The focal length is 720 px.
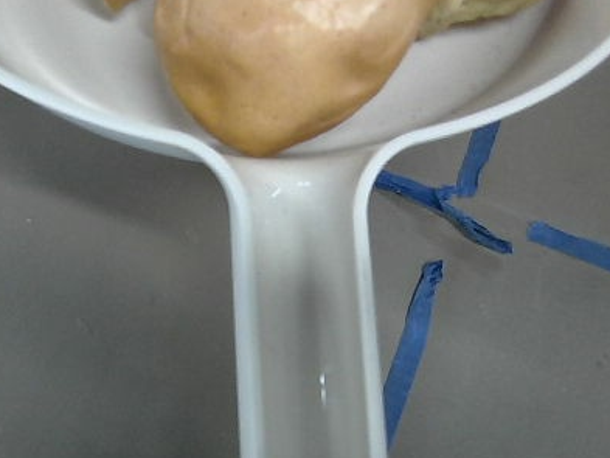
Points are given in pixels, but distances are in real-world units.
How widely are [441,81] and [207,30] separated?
2.69 inches

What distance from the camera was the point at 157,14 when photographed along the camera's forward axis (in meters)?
0.199

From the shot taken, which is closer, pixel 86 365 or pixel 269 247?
pixel 269 247

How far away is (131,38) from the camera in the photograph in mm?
215

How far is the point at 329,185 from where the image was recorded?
15.6cm

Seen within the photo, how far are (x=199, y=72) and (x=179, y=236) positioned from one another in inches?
4.68

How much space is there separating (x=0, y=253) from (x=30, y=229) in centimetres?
1.6

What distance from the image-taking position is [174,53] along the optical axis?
0.634 feet

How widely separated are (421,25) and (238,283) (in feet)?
0.327

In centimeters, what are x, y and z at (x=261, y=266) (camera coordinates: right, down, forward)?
(-0.9, 0.8, 15.2)

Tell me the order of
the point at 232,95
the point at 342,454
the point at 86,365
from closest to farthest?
the point at 342,454 < the point at 232,95 < the point at 86,365

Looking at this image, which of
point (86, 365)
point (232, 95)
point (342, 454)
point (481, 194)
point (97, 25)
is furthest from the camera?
point (481, 194)

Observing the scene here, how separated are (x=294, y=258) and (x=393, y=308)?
5.87 inches

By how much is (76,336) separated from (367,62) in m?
0.162

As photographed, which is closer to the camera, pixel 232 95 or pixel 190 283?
pixel 232 95

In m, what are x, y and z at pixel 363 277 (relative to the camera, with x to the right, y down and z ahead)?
(0.012, 0.010, 0.147)

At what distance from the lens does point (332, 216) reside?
0.504 feet

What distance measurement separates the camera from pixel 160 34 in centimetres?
19.6

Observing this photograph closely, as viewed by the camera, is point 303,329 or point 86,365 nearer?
point 303,329

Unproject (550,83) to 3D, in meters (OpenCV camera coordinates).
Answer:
(0.056, -0.033, 0.173)

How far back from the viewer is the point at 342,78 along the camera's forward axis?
0.626ft

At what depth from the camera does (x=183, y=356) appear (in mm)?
281

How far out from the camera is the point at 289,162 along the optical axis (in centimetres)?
16.2
